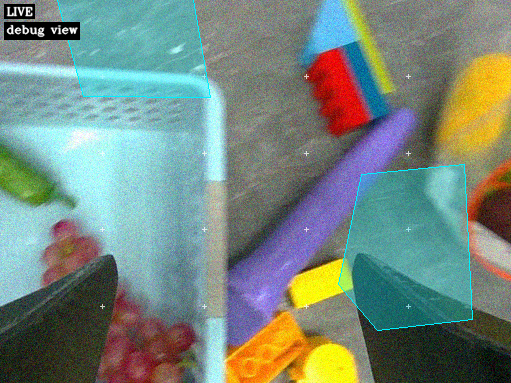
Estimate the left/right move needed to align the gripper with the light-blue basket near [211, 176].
left 0.6 in
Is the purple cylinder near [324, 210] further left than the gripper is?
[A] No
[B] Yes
[A] No
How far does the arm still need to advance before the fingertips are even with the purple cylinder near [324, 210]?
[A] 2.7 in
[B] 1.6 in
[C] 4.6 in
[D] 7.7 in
[C] 4.6 in
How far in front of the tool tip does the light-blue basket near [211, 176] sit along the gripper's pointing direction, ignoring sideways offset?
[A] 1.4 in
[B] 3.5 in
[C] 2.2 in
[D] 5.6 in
[B] 3.5 in
